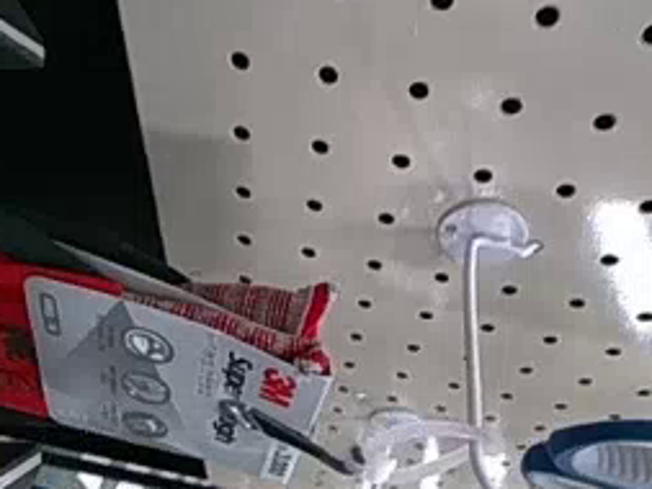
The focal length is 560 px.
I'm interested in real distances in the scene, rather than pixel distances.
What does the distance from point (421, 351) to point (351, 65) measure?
16.2 cm

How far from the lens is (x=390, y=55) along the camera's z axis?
17.1cm

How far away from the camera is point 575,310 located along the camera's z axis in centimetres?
24.4

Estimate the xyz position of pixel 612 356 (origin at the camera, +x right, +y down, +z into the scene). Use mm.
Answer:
(133, 53, 263)

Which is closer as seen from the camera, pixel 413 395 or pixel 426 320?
pixel 426 320

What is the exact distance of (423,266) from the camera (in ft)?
0.78

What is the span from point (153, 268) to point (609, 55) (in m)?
0.14

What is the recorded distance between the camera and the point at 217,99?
0.19 meters

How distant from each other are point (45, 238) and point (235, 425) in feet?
0.26

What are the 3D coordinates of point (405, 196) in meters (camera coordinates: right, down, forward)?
(0.030, -0.018, 0.212)

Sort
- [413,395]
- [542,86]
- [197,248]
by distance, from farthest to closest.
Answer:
[413,395], [197,248], [542,86]

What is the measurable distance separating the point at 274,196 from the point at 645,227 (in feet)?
0.45

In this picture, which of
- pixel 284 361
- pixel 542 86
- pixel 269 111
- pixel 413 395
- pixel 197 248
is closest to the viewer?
pixel 284 361

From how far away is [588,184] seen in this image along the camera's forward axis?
0.635ft

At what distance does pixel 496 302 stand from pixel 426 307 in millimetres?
31

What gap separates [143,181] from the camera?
0.814 ft

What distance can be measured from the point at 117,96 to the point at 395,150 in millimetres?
111

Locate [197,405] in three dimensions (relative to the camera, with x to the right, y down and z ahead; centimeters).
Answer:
(-3.9, 4.9, 16.8)

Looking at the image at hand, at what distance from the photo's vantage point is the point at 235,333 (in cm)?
14.2

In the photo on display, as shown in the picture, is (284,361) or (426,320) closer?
(284,361)

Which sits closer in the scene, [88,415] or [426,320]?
[88,415]

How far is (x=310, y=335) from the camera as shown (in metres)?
0.15

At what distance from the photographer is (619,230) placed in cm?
20.7
